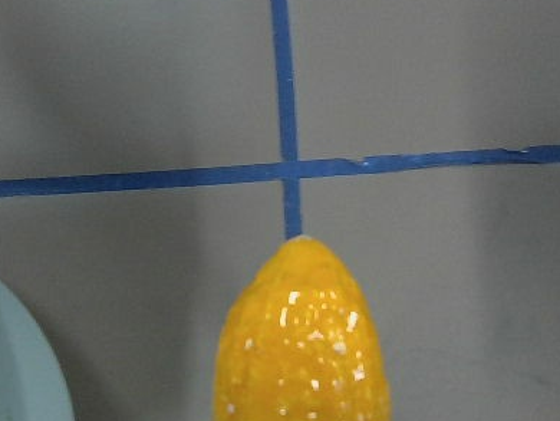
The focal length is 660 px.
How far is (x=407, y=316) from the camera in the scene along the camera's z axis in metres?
0.366

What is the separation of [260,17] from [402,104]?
94 millimetres

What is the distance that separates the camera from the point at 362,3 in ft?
1.248

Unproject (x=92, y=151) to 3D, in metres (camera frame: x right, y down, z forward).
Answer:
(-0.107, -0.034, 0.377)

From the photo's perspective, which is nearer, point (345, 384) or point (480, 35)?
point (345, 384)

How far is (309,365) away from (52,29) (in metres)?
0.307

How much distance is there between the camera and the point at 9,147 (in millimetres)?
378

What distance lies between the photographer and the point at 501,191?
370mm

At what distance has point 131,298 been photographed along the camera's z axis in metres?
0.371

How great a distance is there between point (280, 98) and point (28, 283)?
17.9 cm

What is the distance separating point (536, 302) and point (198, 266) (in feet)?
0.610

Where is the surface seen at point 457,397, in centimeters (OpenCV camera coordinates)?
(9.6, 10.2, 36.3)

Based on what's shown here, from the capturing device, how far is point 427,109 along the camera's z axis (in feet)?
1.231

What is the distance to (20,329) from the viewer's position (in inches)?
12.49

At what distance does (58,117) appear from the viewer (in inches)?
14.91

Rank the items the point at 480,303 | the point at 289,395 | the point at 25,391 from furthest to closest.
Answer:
the point at 480,303 → the point at 25,391 → the point at 289,395

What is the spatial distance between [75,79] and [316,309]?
27.6 centimetres

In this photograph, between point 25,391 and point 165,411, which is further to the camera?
point 165,411

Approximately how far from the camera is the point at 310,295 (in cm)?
15.8

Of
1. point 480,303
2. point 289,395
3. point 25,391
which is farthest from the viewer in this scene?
point 480,303

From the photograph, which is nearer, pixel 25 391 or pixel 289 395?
pixel 289 395

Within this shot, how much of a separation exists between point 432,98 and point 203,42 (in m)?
0.133

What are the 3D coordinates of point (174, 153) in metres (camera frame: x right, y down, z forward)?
(-0.060, -0.033, 0.376)
